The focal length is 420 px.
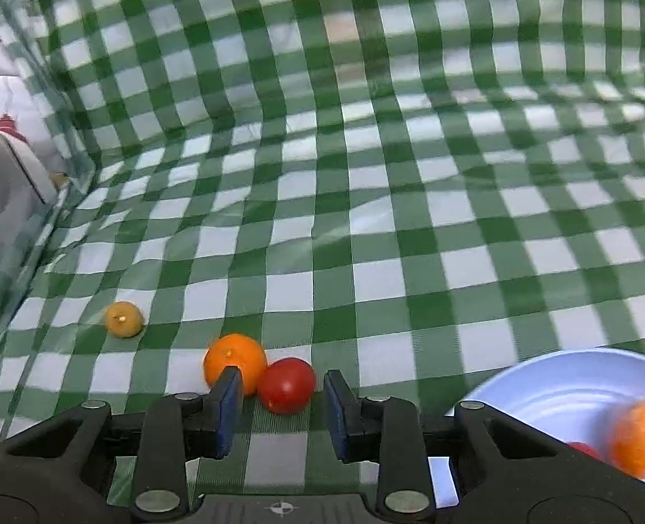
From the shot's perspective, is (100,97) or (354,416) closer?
(354,416)

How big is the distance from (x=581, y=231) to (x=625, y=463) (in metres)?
0.174

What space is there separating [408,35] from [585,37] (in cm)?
22.2

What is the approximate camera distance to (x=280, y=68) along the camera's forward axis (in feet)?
1.399

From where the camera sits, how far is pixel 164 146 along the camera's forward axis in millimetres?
469

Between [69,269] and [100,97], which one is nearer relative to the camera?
[69,269]

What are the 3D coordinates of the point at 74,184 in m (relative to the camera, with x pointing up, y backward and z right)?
(0.095, -0.431, -0.289)

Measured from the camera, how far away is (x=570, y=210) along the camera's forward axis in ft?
0.925

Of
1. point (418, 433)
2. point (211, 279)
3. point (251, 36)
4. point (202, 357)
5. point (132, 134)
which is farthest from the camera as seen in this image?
point (132, 134)

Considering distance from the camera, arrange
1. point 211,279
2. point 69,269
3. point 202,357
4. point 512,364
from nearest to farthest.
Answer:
point 512,364, point 202,357, point 211,279, point 69,269

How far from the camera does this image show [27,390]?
9.80 inches

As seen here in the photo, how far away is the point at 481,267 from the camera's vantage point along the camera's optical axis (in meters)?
0.265

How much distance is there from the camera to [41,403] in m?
0.242

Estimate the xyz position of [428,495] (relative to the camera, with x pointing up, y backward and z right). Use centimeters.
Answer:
(-3.6, -5.8, 1.7)

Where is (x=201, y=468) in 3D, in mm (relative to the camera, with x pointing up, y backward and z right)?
(-113, -205, -65)

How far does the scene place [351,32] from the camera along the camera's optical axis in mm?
403

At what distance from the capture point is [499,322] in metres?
0.236

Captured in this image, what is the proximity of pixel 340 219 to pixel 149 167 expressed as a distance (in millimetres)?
255

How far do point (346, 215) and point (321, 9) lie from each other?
9.41 inches

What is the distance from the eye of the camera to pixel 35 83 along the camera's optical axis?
374 mm

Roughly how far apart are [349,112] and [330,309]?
244 millimetres

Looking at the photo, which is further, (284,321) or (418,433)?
(284,321)

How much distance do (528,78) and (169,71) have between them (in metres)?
0.408
